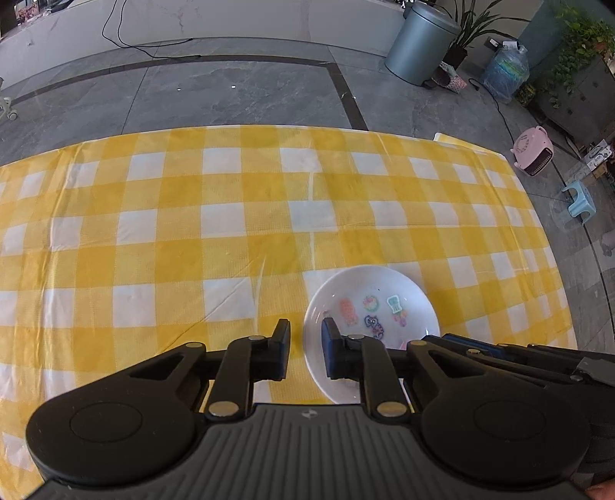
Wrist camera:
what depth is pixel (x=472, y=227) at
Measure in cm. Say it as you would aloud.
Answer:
Twenty-five centimetres.
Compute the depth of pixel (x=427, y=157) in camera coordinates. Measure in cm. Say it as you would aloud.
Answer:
Twenty-eight centimetres.
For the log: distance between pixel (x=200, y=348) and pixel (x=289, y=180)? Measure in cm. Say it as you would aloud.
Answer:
Sixteen centimetres.
